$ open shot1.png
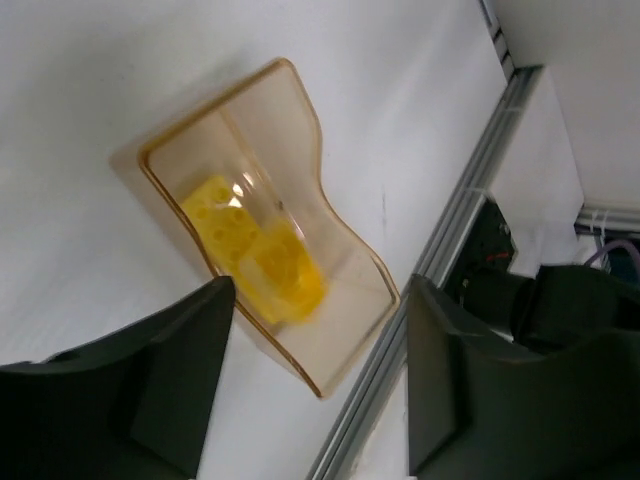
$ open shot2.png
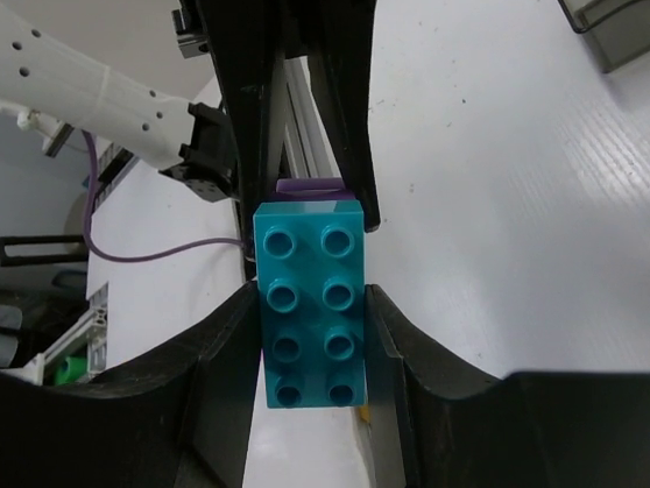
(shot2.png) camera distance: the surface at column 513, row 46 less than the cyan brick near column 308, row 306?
no

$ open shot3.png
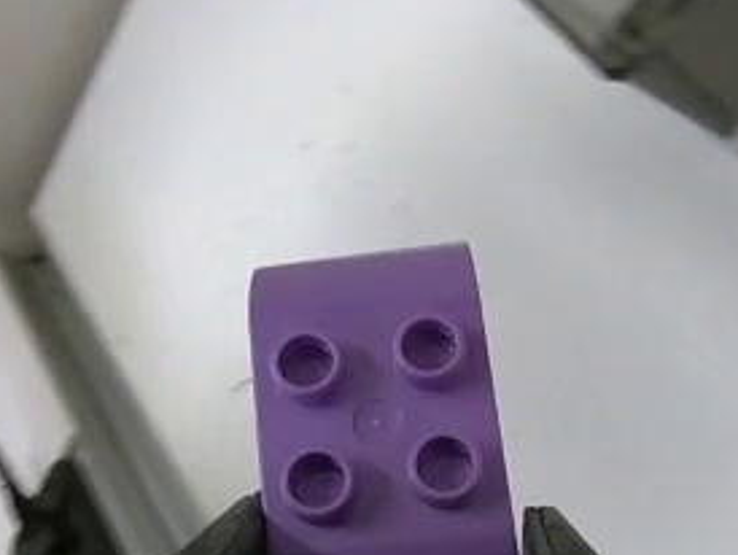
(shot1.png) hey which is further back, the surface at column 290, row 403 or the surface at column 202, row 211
the surface at column 290, row 403

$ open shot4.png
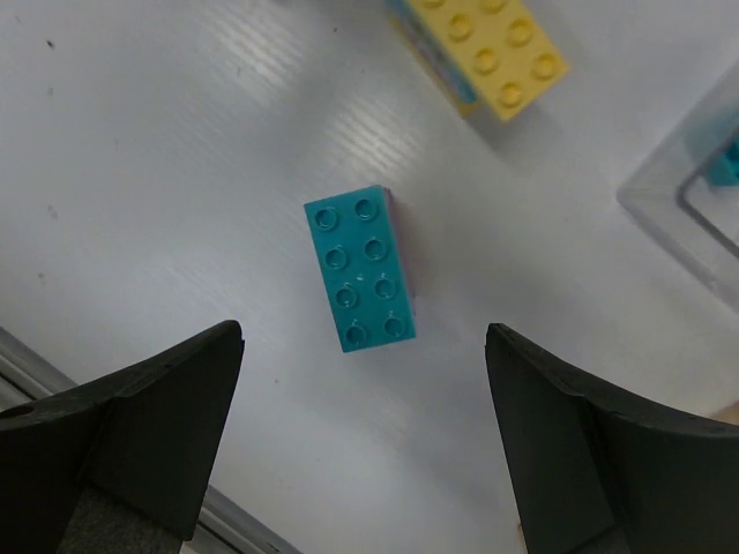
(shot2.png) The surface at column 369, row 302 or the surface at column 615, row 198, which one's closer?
the surface at column 369, row 302

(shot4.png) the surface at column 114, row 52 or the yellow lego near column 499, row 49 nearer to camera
the yellow lego near column 499, row 49

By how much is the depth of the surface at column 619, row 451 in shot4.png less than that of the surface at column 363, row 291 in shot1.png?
0.193 m

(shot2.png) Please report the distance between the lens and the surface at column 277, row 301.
0.135 m

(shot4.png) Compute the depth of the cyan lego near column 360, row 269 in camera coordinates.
0.180 m

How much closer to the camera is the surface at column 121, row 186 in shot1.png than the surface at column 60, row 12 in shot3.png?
0.455 m

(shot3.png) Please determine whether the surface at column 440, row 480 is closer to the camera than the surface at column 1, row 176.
yes

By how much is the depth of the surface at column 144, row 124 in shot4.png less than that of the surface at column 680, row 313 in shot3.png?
0.072 m

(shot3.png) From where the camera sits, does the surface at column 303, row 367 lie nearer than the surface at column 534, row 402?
yes

